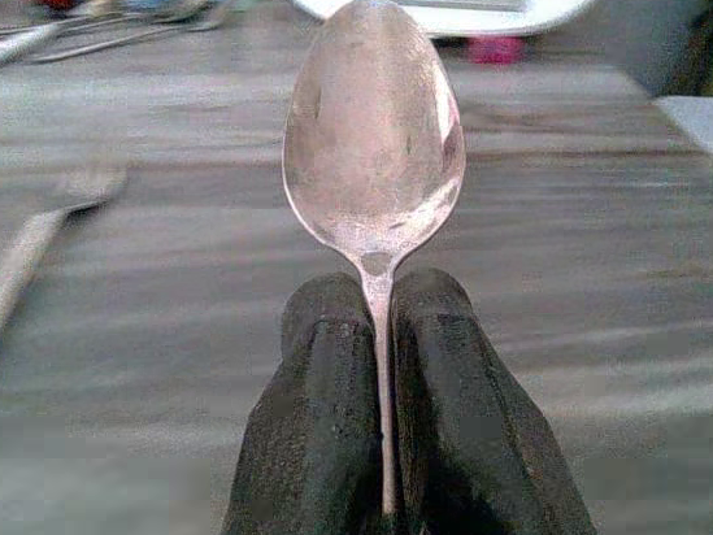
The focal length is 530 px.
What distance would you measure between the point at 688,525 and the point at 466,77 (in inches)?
12.08

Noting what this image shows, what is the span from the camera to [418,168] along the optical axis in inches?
4.60

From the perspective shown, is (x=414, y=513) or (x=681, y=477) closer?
(x=414, y=513)

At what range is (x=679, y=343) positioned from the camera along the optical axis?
177 mm

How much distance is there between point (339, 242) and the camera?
0.381 feet

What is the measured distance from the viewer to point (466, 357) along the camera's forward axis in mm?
71

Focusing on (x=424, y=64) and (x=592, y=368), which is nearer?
(x=424, y=64)

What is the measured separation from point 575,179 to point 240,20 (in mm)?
333

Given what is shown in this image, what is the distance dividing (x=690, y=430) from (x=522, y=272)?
7.4 cm

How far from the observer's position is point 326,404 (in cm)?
6.4

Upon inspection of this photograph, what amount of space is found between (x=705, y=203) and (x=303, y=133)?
0.706ft

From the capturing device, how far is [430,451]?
0.063 metres

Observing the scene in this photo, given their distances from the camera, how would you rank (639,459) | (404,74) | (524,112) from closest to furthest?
1. (404,74)
2. (639,459)
3. (524,112)

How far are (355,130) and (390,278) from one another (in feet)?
0.116

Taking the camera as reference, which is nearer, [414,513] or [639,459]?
[414,513]

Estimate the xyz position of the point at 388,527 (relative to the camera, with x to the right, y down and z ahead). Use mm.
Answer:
(4, 35, 70)

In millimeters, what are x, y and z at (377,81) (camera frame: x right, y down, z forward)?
(5, -42, 119)

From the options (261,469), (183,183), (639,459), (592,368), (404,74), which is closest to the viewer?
(261,469)

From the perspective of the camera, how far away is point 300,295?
0.343ft

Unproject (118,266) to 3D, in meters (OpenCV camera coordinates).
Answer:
(-0.088, 0.000, 0.191)

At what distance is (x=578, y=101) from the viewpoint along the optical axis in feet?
1.120

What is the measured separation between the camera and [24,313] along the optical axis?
170 mm

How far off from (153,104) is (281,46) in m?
0.136
